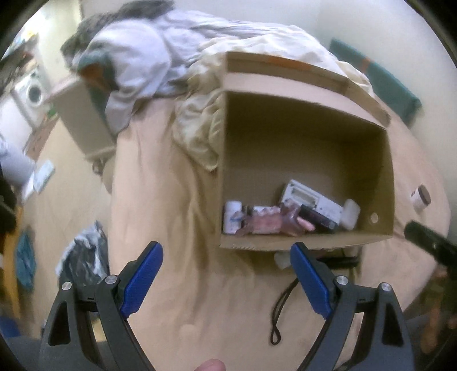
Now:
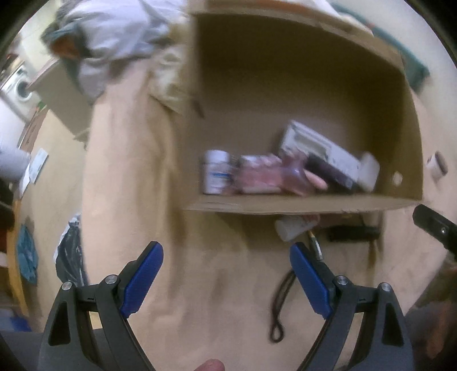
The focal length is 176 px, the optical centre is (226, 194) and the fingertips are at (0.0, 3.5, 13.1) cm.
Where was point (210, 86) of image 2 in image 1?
[230, 146]
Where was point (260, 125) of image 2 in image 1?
[266, 181]
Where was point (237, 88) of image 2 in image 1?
[250, 149]
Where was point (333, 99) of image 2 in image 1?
[325, 156]
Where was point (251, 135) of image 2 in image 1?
[259, 189]
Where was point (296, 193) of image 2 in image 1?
[290, 235]
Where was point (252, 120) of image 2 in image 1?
[261, 177]
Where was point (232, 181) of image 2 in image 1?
[244, 226]
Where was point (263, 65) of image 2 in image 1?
[272, 129]
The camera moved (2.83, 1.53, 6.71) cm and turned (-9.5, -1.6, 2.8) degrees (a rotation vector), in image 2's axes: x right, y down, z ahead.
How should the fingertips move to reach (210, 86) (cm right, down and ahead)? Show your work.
Same point in image 1: (230, 146)
Lens distortion: too large to triangulate
Depth ~ 19.9 cm
Right of the camera ~ -2.2 cm
Down from the camera ~ -14.2 cm
Offset = (right, down, depth) - fingertips = (-2.2, -14.2, 19.9) - (0.0, 3.5, 13.1) = (-2.2, -17.7, 6.8) cm
Between the fingers? no
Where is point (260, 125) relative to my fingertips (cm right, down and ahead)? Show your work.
Same point in image 1: (266, 181)
Lens distortion: too large to triangulate
Depth ~ 20.2 cm
Right of the camera ~ 4.1 cm
Down from the camera ~ -8.5 cm
Offset = (right, down, depth) - fingertips = (4.1, -8.5, 20.2) - (0.0, 3.5, 13.1) = (4.1, -12.0, 7.1) cm
Between the fingers? no
